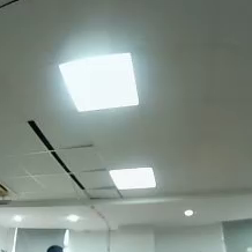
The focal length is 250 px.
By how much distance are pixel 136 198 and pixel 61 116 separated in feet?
7.096

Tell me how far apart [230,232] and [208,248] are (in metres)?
0.567

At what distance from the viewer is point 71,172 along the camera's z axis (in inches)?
132.21

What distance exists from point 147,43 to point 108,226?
4.348 m

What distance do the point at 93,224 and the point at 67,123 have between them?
3321 millimetres

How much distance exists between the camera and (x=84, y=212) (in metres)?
4.421

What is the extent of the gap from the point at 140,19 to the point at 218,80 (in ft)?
2.808

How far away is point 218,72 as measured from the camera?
6.179ft

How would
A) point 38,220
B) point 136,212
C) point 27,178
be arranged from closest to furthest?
point 27,178 → point 136,212 → point 38,220

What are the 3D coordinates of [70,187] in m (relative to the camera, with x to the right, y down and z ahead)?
(-0.916, 0.952, 3.767)

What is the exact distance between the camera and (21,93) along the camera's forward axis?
7.041ft

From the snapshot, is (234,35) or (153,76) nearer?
(234,35)

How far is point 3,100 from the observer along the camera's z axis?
221.0 centimetres

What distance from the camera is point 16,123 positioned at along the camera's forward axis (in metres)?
2.489

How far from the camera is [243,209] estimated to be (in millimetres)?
4135

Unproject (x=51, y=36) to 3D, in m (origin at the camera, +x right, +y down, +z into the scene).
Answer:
(-0.569, -0.679, 1.693)

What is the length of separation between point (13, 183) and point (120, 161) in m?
1.953

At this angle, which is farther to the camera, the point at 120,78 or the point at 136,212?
the point at 136,212

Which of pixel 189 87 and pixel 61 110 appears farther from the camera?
pixel 61 110

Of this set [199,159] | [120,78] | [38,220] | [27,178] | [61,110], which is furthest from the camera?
[38,220]

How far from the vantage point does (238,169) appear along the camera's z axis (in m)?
3.156

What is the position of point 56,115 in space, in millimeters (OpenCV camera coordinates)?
(-705, -127, 2405)

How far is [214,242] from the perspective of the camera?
438.4 centimetres
